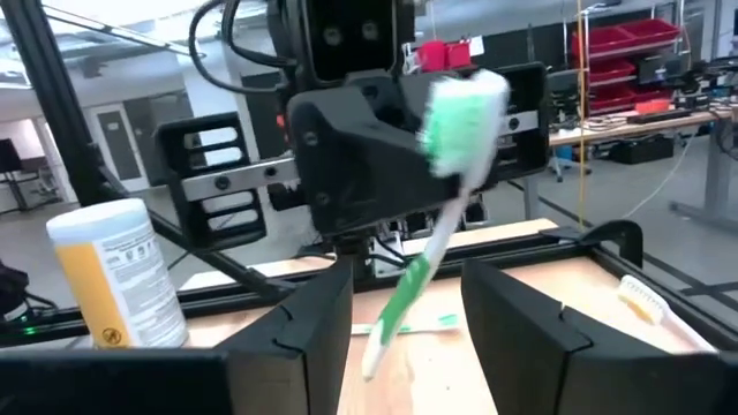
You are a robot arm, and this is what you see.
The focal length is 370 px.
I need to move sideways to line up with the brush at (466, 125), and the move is 1.1 centimeters right.
